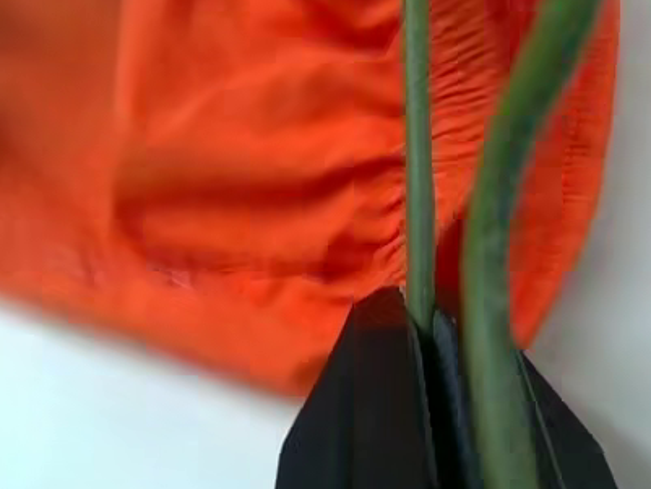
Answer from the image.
Pixel (x=86, y=296) and pixel (x=205, y=343) differ in depth, and the closer of them is pixel (x=205, y=343).
Pixel (x=356, y=199) is at a depth of 12.8 cm.
The 3D distance between pixel (x=41, y=169) and pixel (x=356, y=199) comes to 12.4 cm.
The distance of pixel (x=62, y=309) from pixel (x=2, y=205) is about 4.5 cm.
The estimated depth of pixel (x=47, y=226) from the camera is 19.5 cm.
